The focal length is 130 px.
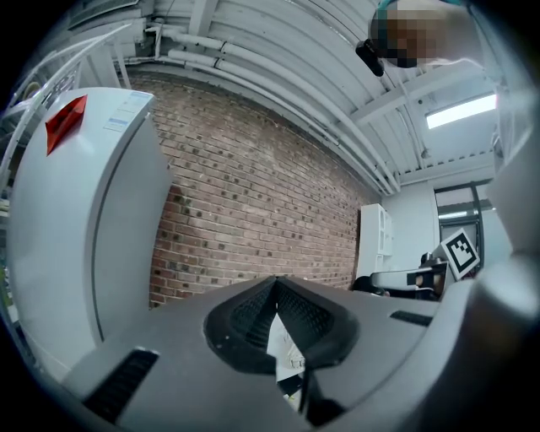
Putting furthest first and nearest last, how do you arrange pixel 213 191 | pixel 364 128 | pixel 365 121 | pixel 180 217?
pixel 364 128
pixel 365 121
pixel 213 191
pixel 180 217

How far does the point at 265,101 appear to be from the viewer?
107.5cm

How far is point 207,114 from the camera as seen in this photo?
81.2 centimetres

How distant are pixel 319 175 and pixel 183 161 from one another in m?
1.270

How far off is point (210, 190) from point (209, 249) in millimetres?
385

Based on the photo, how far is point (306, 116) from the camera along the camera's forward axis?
1112 millimetres

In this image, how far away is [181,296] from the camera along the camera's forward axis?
0.619m

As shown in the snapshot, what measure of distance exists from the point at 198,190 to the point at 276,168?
642 millimetres

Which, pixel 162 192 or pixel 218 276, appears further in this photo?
pixel 218 276

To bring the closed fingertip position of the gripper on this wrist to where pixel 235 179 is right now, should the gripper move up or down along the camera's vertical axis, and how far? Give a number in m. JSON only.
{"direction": "up", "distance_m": 0.302}

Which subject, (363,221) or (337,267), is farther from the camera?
(363,221)

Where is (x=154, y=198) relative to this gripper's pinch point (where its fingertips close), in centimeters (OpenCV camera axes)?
(-54.1, -12.2, 35.0)

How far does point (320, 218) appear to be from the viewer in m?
1.250

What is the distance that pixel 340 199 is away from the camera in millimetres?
1472

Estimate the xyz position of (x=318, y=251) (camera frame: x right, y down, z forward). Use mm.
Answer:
(459, 368, 1191)

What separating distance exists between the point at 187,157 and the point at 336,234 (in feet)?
5.139

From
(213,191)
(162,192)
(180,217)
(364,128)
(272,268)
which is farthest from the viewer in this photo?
(364,128)

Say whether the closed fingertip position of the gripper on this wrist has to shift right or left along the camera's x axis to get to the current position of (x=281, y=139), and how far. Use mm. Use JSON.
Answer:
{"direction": "right", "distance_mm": 84}

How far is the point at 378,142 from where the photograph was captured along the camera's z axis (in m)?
1.508

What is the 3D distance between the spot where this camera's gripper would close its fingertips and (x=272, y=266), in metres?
0.906

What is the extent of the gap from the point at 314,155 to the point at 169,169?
1.358 m

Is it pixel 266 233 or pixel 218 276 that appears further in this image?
pixel 266 233

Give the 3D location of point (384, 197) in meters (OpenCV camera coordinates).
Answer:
(2.501, -0.374, 2.294)

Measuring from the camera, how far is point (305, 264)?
109.9 centimetres

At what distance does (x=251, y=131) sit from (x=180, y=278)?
48.65 inches

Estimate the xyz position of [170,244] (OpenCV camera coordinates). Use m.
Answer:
(-0.606, 0.183, 0.640)

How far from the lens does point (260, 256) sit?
2.973ft
